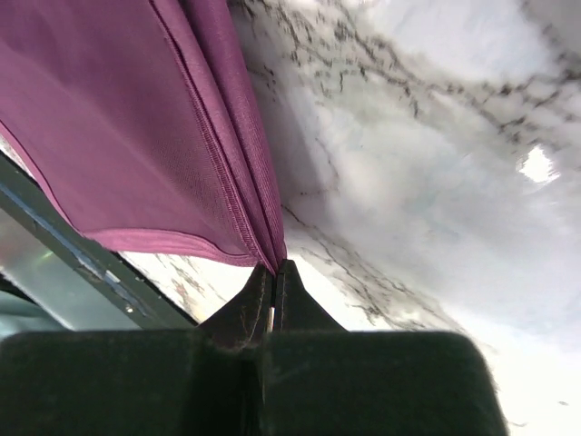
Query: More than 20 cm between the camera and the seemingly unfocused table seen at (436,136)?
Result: No
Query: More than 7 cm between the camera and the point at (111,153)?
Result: Yes
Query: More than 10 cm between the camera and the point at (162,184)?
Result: Yes
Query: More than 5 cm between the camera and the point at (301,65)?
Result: Yes
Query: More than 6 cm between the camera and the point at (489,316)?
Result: Yes
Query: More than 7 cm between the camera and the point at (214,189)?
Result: Yes
